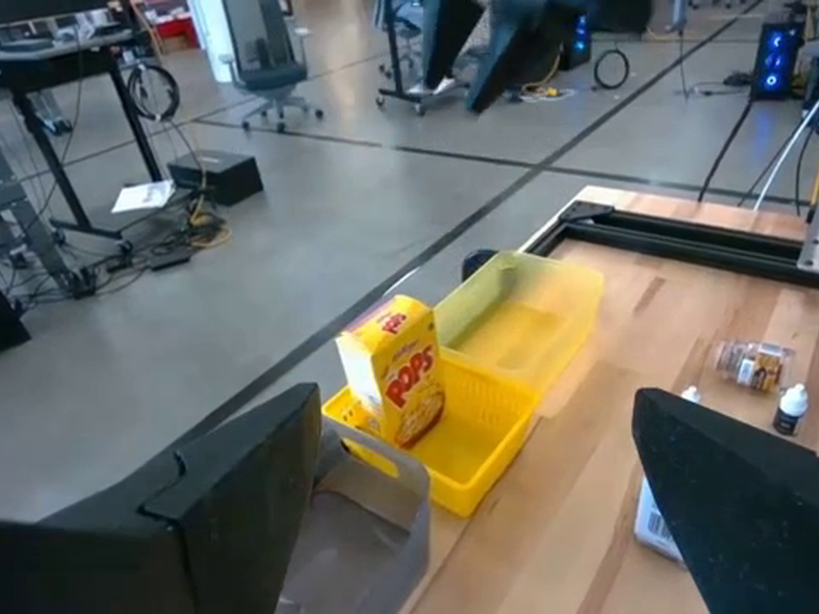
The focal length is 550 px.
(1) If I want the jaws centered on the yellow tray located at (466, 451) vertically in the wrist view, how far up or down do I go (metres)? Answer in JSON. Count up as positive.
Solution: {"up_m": -0.222}
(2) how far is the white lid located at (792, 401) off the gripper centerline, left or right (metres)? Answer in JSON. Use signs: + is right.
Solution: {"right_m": 0.282}
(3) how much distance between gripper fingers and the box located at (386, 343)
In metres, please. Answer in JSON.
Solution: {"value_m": 0.314}
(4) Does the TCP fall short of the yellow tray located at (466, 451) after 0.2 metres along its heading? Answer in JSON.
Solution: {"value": true}
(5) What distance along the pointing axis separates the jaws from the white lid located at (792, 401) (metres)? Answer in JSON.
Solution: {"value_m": 0.295}
